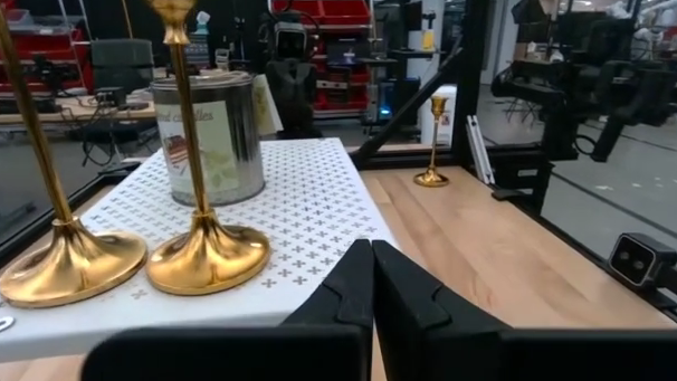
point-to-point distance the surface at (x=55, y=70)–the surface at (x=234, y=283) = 10.1 ft.
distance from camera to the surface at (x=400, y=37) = 12.9 ft.
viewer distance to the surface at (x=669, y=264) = 1.2 ft.
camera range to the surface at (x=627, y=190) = 9.4 ft.
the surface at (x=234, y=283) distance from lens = 0.6 ft.
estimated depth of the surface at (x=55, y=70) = 8.1 ft.
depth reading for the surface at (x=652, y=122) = 2.1 ft.
